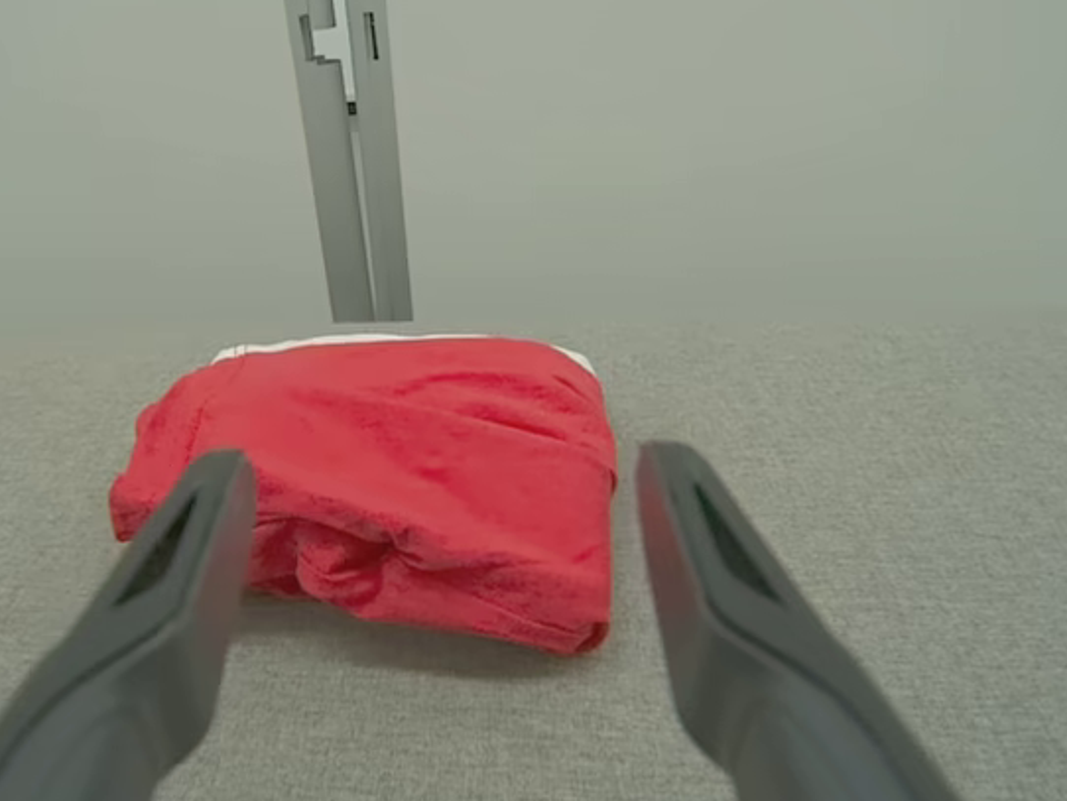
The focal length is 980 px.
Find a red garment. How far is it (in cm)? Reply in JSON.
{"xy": [422, 443], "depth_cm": 31.5}
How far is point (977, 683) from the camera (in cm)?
27.4
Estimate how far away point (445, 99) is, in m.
0.782
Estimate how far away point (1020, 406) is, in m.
0.406
